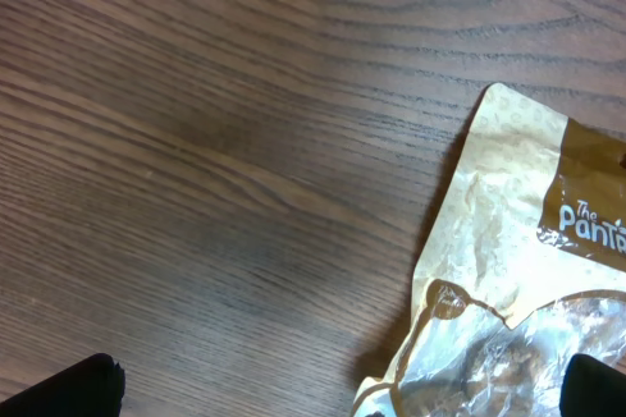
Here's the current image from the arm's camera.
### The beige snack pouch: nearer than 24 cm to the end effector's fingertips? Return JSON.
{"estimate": true}

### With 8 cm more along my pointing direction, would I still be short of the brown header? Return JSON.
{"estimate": true}

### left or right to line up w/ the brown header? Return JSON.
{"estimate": "right"}

